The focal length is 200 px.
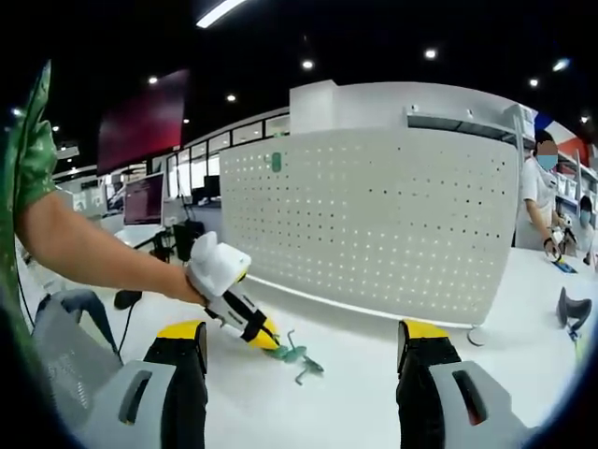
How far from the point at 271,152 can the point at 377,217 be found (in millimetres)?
268

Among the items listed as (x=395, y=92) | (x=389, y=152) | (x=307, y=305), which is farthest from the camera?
(x=395, y=92)

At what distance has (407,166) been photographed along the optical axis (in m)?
0.29

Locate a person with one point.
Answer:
[540,187]

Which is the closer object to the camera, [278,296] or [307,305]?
[307,305]

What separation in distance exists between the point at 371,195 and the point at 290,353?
30.9cm

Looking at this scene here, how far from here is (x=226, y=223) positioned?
0.56 metres

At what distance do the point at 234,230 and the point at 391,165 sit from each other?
0.44m

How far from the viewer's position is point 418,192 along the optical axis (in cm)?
28.9

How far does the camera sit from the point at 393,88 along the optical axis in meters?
2.04

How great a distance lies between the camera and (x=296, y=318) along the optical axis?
38.6 centimetres

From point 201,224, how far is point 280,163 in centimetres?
237.8

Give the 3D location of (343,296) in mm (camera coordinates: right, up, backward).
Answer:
(91, -144, -413)

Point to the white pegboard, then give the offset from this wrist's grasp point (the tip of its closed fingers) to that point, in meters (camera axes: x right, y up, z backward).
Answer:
[374,224], offset (0.120, 0.067, -0.216)

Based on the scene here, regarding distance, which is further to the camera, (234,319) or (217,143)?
(217,143)

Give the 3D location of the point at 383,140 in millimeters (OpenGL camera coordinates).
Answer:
(141, 158, -297)

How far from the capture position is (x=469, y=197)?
0.788 ft

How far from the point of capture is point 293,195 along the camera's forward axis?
416 mm

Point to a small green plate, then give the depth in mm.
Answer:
(277, 162), 418 mm

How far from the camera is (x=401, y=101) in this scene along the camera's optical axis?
206.1 centimetres
